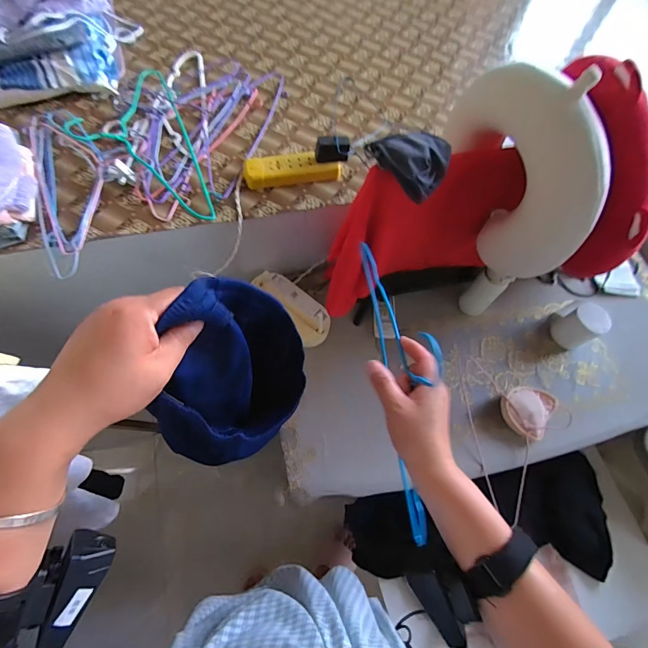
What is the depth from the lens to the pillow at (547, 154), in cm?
59.3
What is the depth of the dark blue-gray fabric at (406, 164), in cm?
52.9
